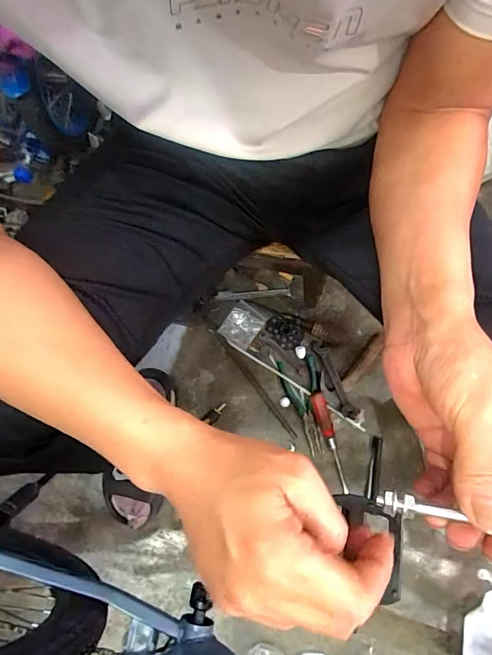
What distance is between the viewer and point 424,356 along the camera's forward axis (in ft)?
0.841

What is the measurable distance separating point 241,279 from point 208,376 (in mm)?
210

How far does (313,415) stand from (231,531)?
0.605 metres

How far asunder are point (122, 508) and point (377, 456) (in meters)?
0.472

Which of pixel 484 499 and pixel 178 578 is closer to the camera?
pixel 484 499

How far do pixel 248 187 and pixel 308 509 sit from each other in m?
0.336

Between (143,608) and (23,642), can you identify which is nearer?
(23,642)

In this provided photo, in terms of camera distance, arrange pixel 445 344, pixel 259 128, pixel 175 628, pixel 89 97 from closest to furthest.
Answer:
pixel 445 344
pixel 259 128
pixel 175 628
pixel 89 97

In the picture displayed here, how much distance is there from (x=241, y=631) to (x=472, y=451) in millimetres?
703

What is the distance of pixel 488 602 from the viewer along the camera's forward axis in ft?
2.295

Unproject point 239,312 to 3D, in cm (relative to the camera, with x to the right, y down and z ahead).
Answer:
(-1.4, -3.1, 84.1)

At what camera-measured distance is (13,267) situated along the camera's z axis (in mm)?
278

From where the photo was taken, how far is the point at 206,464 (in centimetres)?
23.2

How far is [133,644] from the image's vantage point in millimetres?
469

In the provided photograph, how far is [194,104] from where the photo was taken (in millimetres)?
330

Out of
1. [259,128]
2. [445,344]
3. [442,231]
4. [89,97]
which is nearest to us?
[445,344]

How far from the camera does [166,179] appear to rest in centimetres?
41.1

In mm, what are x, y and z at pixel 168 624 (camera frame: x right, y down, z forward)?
(-89, 341, 477)

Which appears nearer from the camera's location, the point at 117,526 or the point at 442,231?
the point at 442,231

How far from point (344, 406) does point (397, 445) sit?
130mm

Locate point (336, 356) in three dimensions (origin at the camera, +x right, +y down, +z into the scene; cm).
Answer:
(18.0, 5.7, 82.2)

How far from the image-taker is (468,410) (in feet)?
0.751

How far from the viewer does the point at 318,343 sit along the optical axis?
0.829 meters
